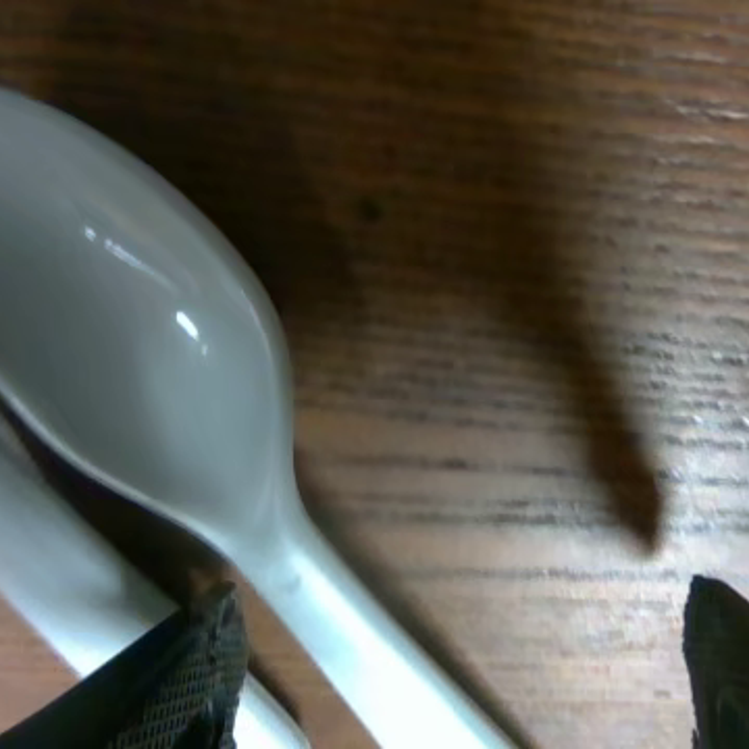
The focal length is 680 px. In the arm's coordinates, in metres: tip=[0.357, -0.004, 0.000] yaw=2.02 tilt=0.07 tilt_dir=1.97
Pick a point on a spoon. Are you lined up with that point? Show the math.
Spoon: at (94, 298)
Where the gripper would land: (442, 571)
Offset right in the picture ≈ -0.038 m
Offset up in the picture ≈ 0.048 m
Picture right, in the arm's axes = (cos(yaw), sin(yaw)) = (cos(2.02), sin(2.02)) = (-0.434, 0.901)
Picture up, in the arm's axes = (-sin(yaw), cos(yaw)) = (-0.901, -0.434)
Move = offset right × picture right + offset up × picture up = -0.038 × (-0.434, 0.901) + 0.048 × (-0.901, -0.434) = (-0.027, -0.055) m
Target = tip + move = (0.357, -0.004) + (-0.027, -0.055) = (0.330, -0.059) m
Distance to move = √((-0.027)² + (-0.055)²) = 0.061 m
Lined up (within 0.02 m)? 0.061 ≥ 0.02, so no
